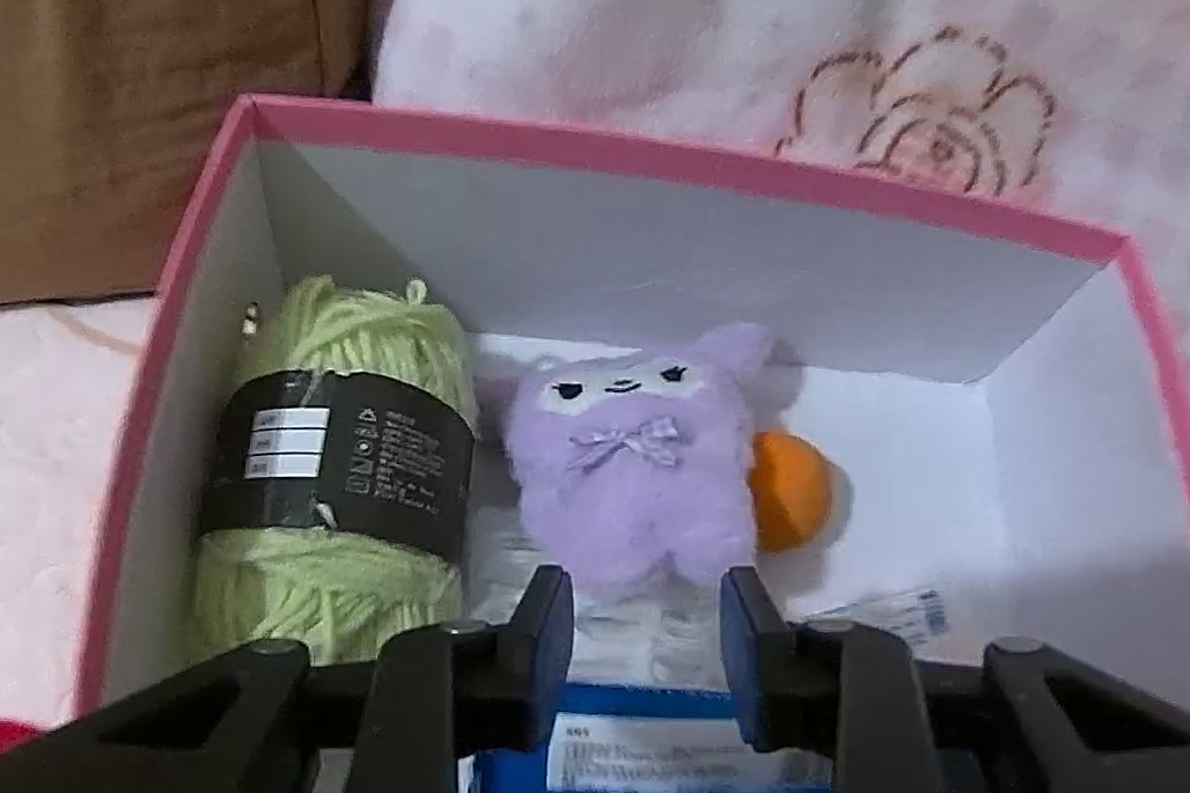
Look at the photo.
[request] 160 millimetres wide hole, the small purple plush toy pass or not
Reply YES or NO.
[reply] YES
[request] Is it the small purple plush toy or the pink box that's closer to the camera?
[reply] The small purple plush toy
